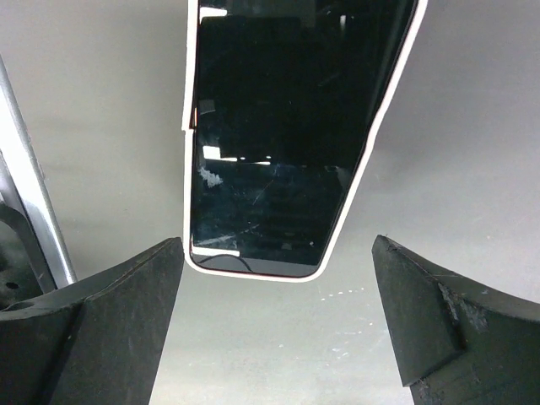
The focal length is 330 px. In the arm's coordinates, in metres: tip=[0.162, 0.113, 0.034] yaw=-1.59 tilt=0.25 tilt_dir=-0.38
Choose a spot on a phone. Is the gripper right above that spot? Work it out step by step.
Phone: at (278, 135)
Where the gripper would land: (274, 224)
Gap right in the picture: about 0.003 m
Gap up in the picture: about 0.046 m
Picture right, in the arm's axes = (cos(yaw), sin(yaw)) = (cos(-1.59), sin(-1.59)) = (-0.019, -1.000)
Picture up, in the arm's axes = (-sin(yaw), cos(yaw)) = (1.000, -0.019)
Move = gap right * picture right + gap up * picture up = 0.003 * (-0.019, -1.000) + 0.046 * (1.000, -0.019) = (0.046, -0.004) m
Goal = tip + move = (0.162, 0.113) + (0.046, -0.004) = (0.208, 0.109) m
Distance to move = sqrt(0.046^2 + (-0.004)^2) = 0.046 m
Lined up (within 0.02 m)? 0.046 >= 0.02, so no
